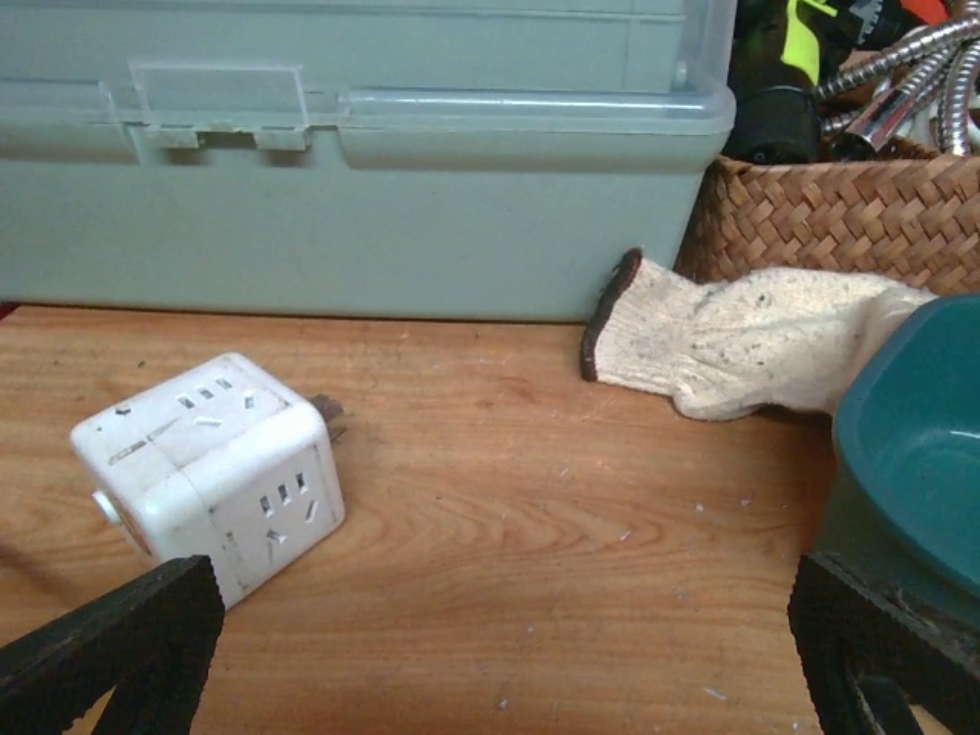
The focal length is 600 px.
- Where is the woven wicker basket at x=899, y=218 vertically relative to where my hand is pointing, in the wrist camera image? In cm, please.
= 1.4 up
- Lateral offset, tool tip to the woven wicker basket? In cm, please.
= 19.9 right
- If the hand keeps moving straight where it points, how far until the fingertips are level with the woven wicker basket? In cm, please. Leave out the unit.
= 23.4
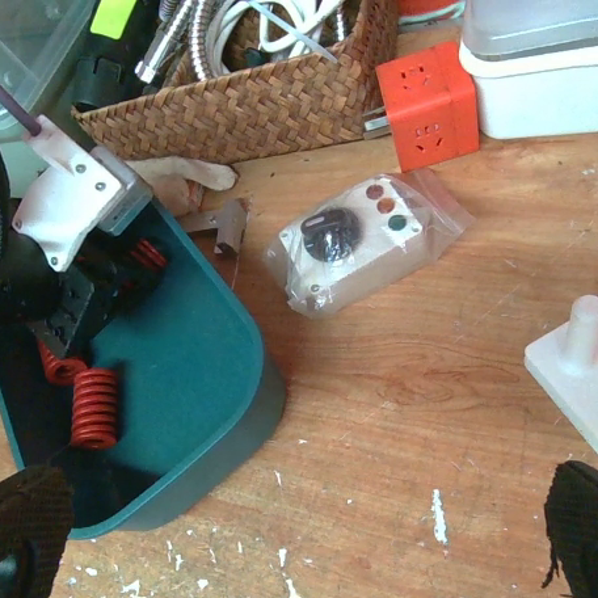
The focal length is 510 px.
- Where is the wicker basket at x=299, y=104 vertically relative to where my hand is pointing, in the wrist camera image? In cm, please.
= 4.0 up
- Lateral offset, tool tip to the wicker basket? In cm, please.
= 0.9 left
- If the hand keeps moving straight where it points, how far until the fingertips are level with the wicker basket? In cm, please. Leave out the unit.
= 34.3
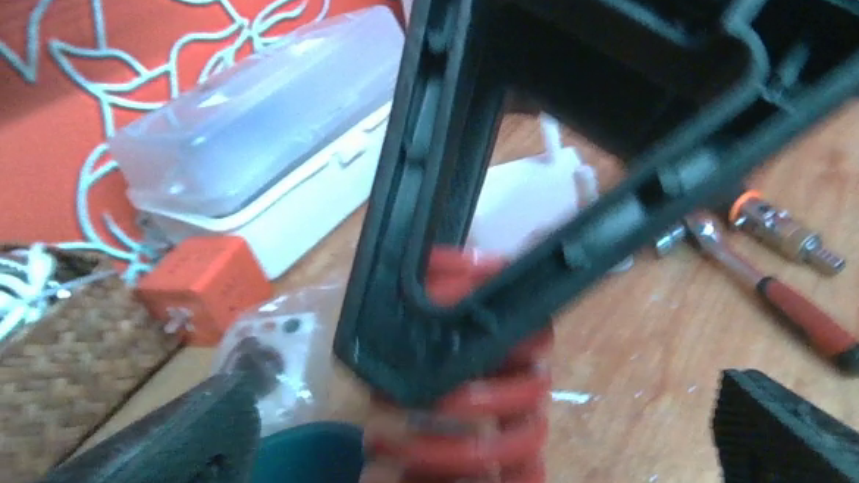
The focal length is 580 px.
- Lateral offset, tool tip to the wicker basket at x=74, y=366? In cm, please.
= 25.4 left
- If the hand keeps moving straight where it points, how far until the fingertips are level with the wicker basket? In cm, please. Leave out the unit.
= 19.6
